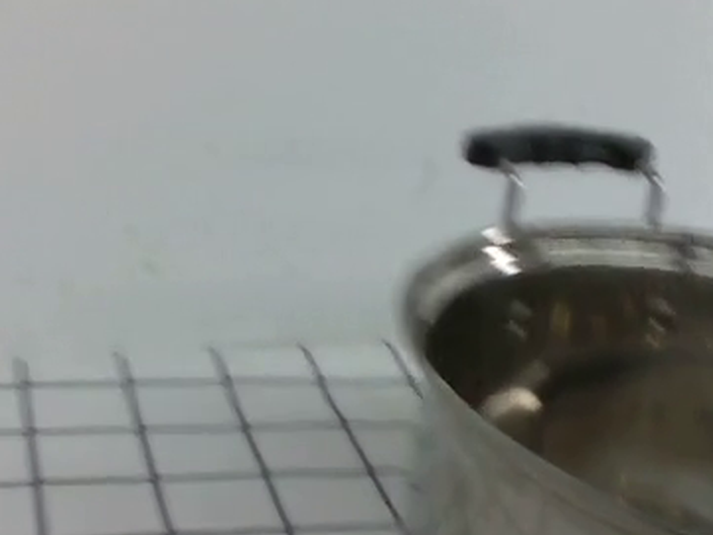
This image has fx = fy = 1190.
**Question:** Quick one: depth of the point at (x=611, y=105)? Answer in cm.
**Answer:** Looks like 63.5 centimetres.

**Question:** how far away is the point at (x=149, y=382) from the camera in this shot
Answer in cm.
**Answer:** Approximately 56.8 centimetres.

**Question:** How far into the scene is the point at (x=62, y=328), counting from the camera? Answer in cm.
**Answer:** The point at (x=62, y=328) sits about 57.5 centimetres away.

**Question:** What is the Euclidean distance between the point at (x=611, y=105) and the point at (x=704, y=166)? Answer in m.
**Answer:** They're about 0.077 metres apart.

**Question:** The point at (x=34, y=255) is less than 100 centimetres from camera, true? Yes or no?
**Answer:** yes

